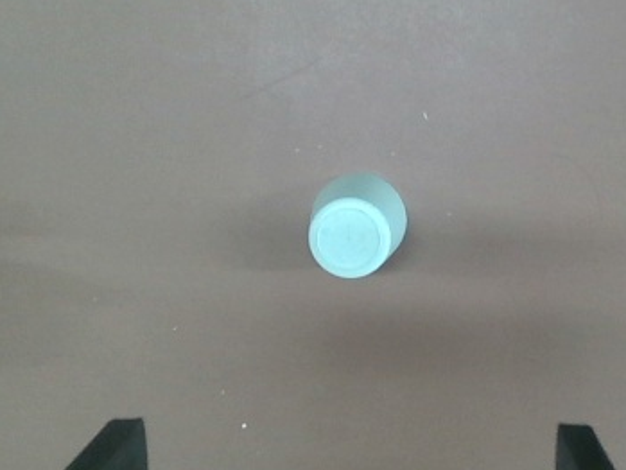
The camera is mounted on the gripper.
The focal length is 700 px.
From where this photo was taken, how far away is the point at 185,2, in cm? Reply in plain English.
55 cm.
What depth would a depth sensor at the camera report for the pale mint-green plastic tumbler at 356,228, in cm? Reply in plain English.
Somewhere near 48 cm.
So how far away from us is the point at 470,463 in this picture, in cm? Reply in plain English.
The camera is 59 cm from the point at 470,463.
